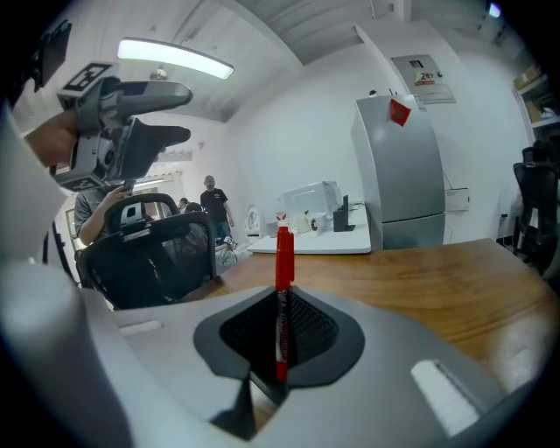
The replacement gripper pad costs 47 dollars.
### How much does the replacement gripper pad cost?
The replacement gripper pad costs 47 dollars.

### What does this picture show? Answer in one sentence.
It shows a wide-angle view from a robot gripper of a red marker in a white-walled room with a wooden table, a fridge and some people in the background.

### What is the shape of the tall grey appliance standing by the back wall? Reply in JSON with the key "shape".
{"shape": "rectangular box"}

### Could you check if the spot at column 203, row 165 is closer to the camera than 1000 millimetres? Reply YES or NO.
NO

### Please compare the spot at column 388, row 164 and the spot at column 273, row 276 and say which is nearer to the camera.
spot at column 273, row 276

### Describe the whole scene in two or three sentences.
A red marker stands upright in front of the camera, close to a black gripper part, with a wooden table behind it. Further back are a grey fridge, a white table with items on it and a black chair. A few people are on the left, and another robot gripper reaches in from the upper left under a bright ceiling light.

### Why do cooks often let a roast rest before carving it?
Resting helps the meat hold on to its juices when it is cut.

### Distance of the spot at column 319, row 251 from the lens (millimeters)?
467

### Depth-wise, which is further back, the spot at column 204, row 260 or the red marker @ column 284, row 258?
spot at column 204, row 260

